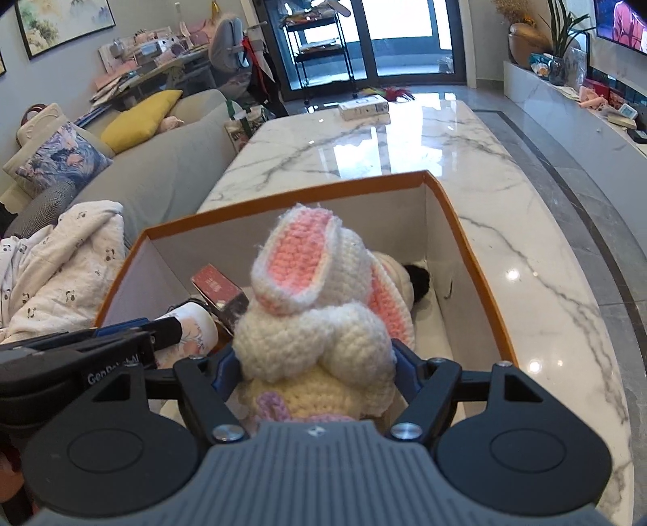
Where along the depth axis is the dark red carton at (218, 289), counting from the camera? 8.9 in
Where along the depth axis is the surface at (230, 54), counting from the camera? 53.6 in
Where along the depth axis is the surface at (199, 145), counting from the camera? 41.8 in
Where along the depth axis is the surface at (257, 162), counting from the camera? 23.1 in
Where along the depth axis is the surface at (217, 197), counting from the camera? 20.6 in
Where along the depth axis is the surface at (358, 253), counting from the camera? 4.8 in
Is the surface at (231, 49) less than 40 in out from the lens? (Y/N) N
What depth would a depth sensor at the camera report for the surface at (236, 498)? 1.5 in
